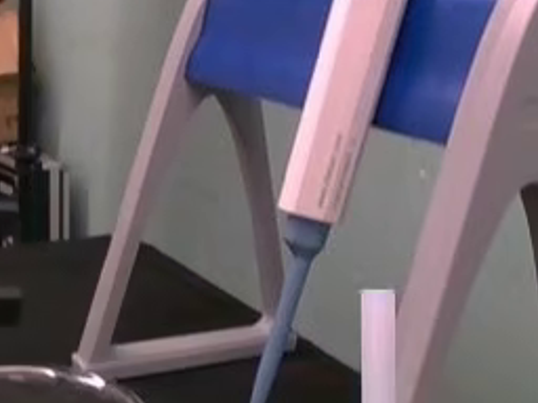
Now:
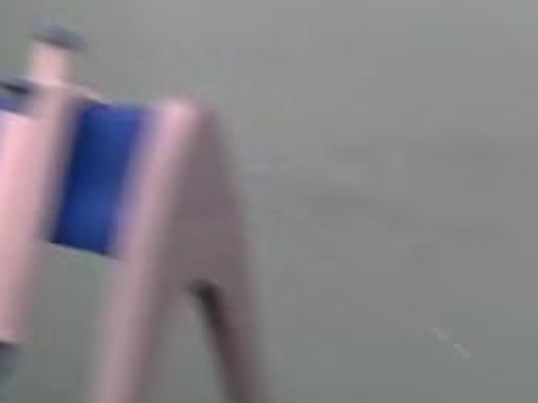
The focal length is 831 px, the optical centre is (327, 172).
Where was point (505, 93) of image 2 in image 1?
out of view
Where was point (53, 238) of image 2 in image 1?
[382, 122]
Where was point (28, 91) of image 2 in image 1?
out of view
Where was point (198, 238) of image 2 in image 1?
[537, 131]
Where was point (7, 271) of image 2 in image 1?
[332, 150]
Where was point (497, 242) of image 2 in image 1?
out of view
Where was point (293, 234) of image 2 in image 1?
out of view
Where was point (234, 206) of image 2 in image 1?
out of view
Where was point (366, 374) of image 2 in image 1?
out of view
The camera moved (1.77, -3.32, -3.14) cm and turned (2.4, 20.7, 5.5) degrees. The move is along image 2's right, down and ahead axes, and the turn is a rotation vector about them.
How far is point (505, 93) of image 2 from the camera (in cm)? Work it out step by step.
In image 1: out of view, so can't triangulate
Estimated depth ≈ 67.9 cm
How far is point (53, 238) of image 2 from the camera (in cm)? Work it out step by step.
In image 1: (382, 122)
Lens distortion: small
Without the rotation = (382, 122) rotated by (-2.4, -20.7, -5.5) degrees = (71, 165)
Disparity in y = 165 - 238 = -73 px
Pixels from centre = 165 - 172 = -7 px
Depth = (focal length × move down - pixels from centre × move ahead) / disparity = (831 × (-3.32) - (-7) × (-3.14)) / (-73) = (-2758.92 - 21.98) / (-73) = -2780.9 / (-73) = 38.1 cm
